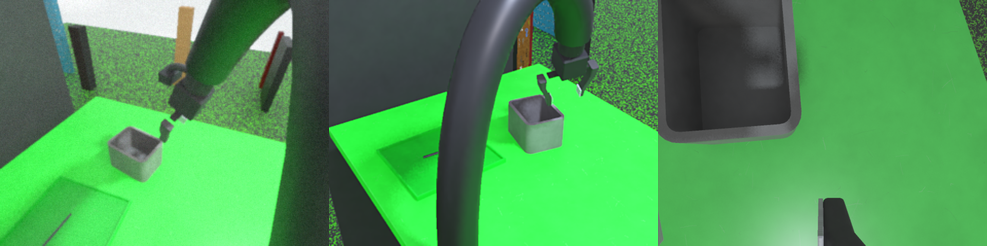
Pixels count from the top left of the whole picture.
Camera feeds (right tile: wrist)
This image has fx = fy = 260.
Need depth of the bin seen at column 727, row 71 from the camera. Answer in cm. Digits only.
27.0
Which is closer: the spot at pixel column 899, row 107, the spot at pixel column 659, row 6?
spot at pixel column 659, row 6
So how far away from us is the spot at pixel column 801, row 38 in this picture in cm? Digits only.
28.8
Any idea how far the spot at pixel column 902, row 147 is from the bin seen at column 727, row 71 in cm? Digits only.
21.0
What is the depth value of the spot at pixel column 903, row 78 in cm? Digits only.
30.0
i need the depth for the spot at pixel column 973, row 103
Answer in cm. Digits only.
31.0
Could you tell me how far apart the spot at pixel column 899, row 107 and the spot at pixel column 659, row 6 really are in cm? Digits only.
24.4
